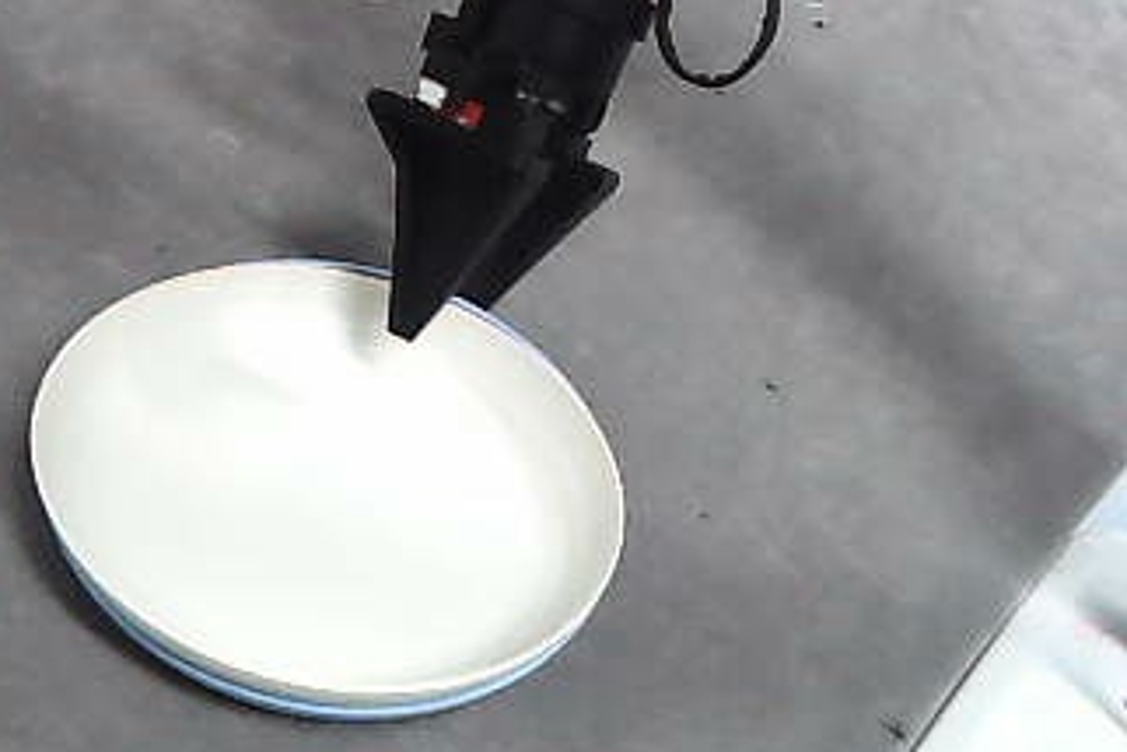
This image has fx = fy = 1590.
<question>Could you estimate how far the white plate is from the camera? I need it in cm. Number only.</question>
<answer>55.2</answer>
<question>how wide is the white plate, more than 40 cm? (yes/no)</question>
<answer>no</answer>
